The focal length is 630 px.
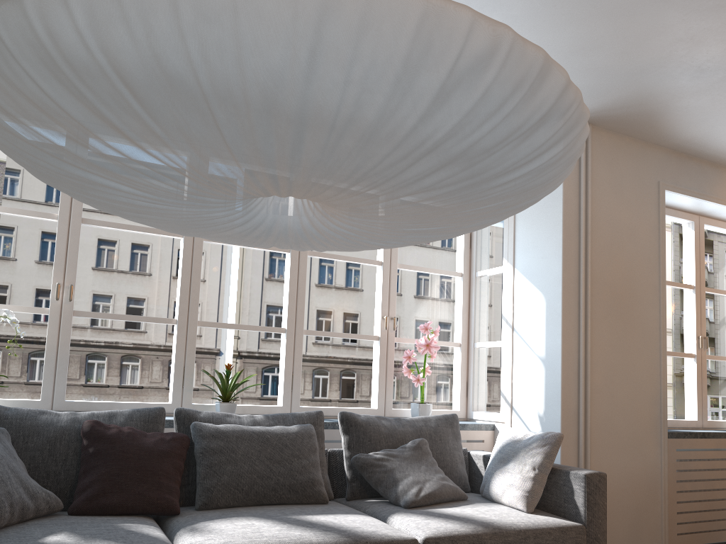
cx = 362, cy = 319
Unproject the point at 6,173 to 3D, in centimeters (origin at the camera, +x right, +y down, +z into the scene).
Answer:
(-3085, -1256, 5418)

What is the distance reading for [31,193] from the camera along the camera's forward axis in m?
54.7

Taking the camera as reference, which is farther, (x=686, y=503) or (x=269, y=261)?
(x=269, y=261)

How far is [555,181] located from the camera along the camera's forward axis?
155cm

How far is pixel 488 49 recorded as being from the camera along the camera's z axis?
1.03 meters

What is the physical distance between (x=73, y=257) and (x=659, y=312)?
12.3 feet

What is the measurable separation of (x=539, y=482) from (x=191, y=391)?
205 cm

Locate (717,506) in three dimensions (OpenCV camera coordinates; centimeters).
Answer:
(248, 131, 439)

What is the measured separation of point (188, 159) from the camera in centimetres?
122

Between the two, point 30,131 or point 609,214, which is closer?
point 30,131

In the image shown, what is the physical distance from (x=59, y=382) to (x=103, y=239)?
57.0m

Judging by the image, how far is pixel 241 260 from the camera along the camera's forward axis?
54.7m

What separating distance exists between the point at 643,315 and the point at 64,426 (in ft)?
11.6

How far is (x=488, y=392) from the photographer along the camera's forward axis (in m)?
50.3

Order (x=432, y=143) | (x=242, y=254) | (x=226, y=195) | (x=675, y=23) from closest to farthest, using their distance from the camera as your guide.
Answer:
(x=432, y=143), (x=226, y=195), (x=675, y=23), (x=242, y=254)

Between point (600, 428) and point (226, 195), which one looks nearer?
point (226, 195)

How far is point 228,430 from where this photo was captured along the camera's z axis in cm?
310

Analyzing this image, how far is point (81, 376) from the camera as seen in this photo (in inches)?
2137

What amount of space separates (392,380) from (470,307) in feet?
2.83

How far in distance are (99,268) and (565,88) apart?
5941cm

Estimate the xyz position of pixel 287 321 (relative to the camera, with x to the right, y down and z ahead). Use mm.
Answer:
(-489, 14, 4061)

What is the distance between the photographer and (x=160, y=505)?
2.73m

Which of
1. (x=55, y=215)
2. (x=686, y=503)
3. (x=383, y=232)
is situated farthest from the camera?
(x=686, y=503)
